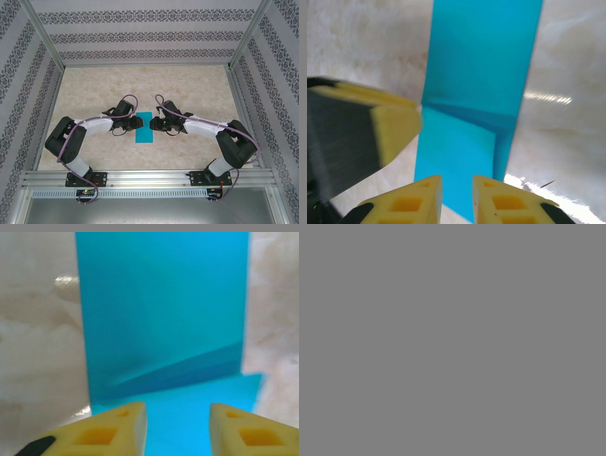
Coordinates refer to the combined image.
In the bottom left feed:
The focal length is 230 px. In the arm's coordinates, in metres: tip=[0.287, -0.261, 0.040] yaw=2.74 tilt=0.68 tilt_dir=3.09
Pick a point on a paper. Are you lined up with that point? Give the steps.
Paper: at (163, 274)
Going straight down, the gripper lands at: (146, 388)
Error right in the picture ≈ 0.009 m
Error up in the picture ≈ 0.055 m
Picture right, in the arm's axes = (cos(yaw), sin(yaw)) = (cos(2.74), sin(2.74)) = (-0.920, 0.391)
Picture up, in the arm's axes = (-sin(yaw), cos(yaw)) = (-0.391, -0.920)
Move = error right · picture right + error up · picture up = 0.009 · (-0.920, 0.391) + 0.055 · (-0.391, -0.920) = (-0.030, -0.047) m
Goal = tip + move = (0.287, -0.261) + (-0.030, -0.047) = (0.257, -0.308) m
Length of the move = √((-0.030)² + (-0.047)²) = 0.056 m
Lined up (within 0.02 m)? 0.056 ≥ 0.02, so no
